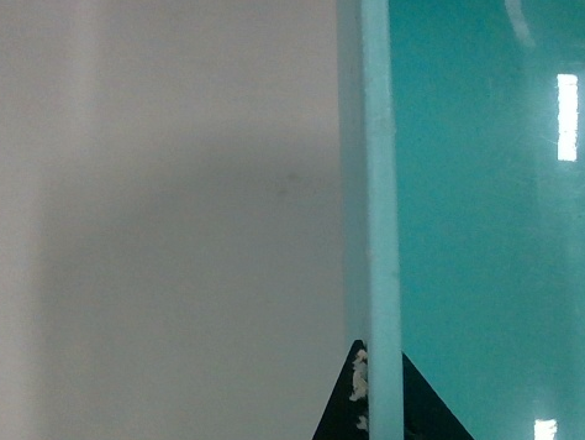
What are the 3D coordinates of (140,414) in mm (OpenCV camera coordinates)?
(-69, 88, 226)

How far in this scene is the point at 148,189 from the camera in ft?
0.815

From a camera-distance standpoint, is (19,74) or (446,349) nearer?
(446,349)

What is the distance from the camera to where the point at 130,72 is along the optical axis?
0.260 metres

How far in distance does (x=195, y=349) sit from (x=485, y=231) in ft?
0.466

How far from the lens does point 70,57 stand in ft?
0.850

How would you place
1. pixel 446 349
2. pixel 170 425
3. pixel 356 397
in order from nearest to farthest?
pixel 356 397 → pixel 446 349 → pixel 170 425

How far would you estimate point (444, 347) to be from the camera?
0.498 ft

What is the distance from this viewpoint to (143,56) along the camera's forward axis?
26.2cm

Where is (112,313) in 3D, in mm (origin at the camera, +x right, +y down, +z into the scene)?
(-83, 43, 235)

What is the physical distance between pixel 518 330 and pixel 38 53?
0.251 metres

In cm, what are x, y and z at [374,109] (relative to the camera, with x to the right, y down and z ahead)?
(1.1, -1.5, 6.6)

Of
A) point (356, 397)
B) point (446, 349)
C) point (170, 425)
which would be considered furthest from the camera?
point (170, 425)

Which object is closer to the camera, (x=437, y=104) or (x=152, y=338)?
(x=437, y=104)

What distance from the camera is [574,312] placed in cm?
15.5

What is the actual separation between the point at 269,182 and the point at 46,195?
105mm

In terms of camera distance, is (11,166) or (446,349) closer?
(446,349)

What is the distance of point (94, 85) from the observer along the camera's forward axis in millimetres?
256

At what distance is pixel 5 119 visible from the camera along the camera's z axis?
0.820 ft

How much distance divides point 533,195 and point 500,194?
0.038ft

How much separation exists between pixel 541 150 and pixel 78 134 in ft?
0.670

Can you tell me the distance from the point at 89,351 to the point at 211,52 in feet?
0.519

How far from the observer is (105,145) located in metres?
0.249
